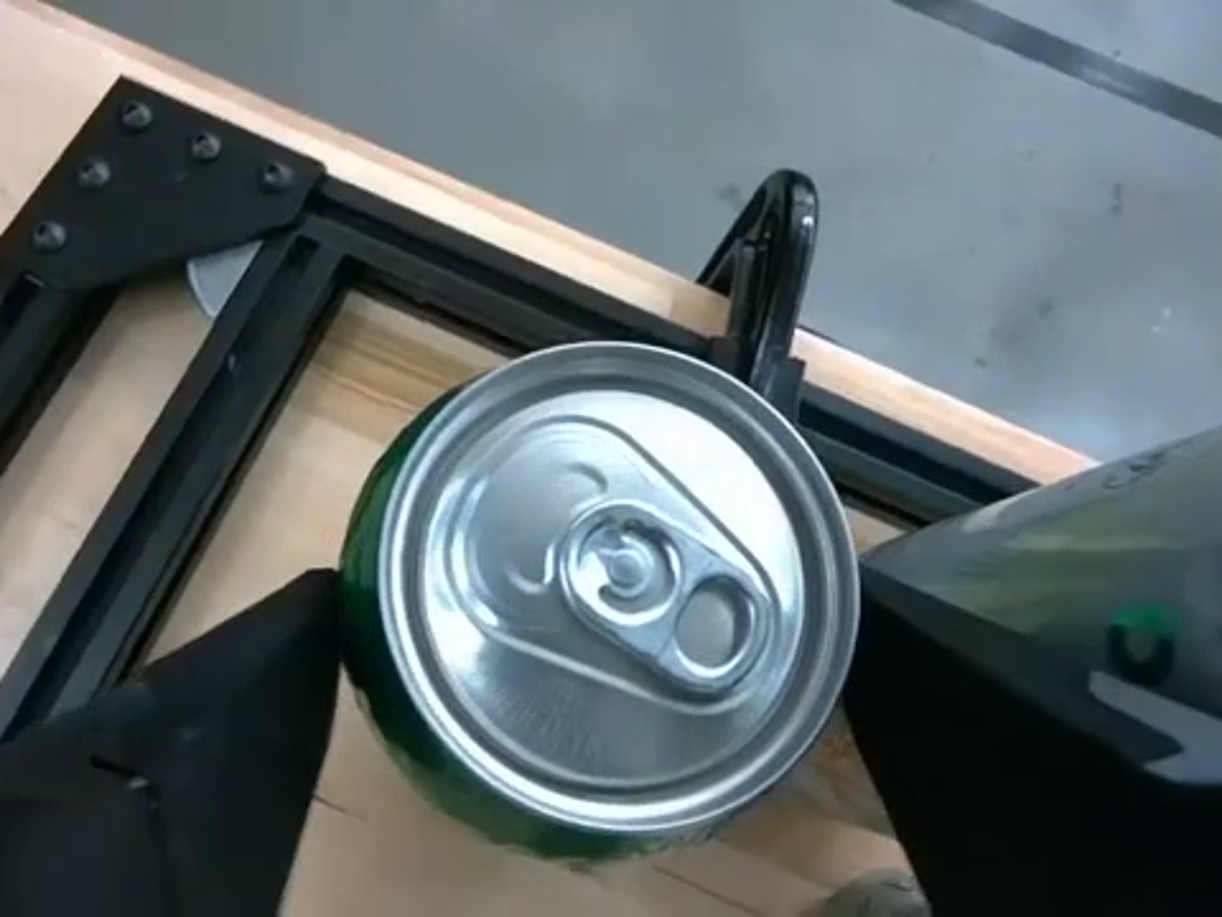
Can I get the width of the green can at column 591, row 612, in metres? 0.061
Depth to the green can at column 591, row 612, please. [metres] 0.093
